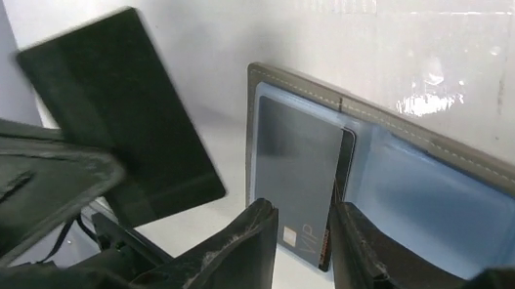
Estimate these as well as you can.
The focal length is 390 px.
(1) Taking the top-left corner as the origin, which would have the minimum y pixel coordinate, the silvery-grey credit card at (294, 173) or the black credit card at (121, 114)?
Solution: the black credit card
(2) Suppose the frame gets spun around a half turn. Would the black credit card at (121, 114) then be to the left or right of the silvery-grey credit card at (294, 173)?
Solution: right
